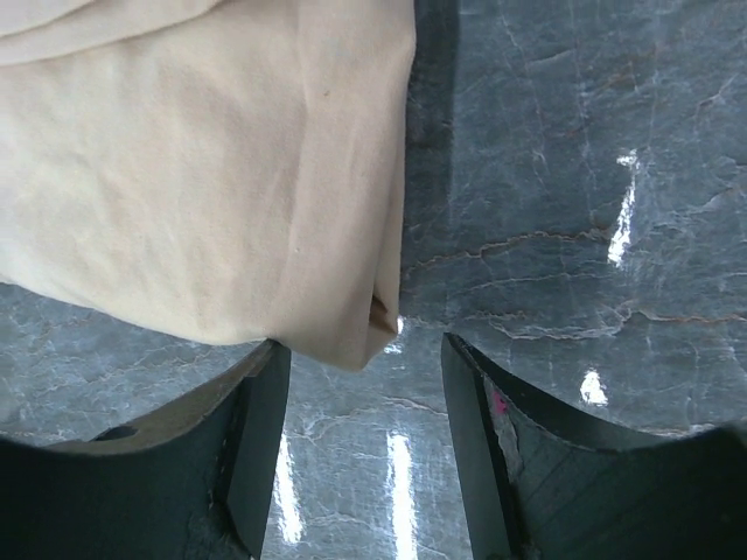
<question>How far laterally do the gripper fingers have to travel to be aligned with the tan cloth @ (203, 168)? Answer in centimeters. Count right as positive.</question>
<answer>-5.0</answer>
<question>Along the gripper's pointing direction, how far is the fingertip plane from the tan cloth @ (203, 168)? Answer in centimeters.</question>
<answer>3.8</answer>
